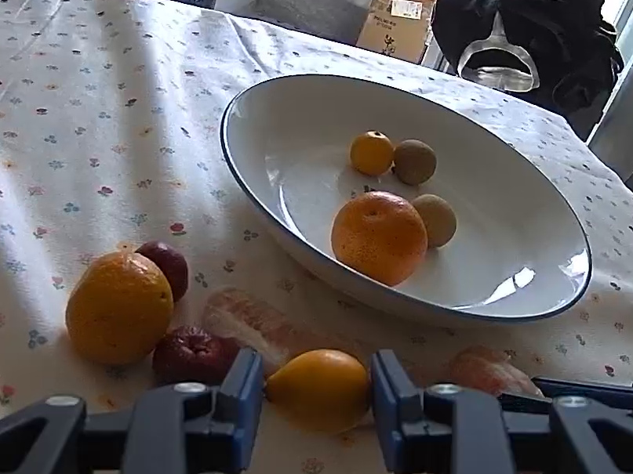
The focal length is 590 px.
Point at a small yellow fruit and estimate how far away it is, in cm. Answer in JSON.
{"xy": [319, 388], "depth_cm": 13.2}
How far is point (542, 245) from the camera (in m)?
0.316
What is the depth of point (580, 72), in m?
1.138
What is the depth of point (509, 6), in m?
1.172
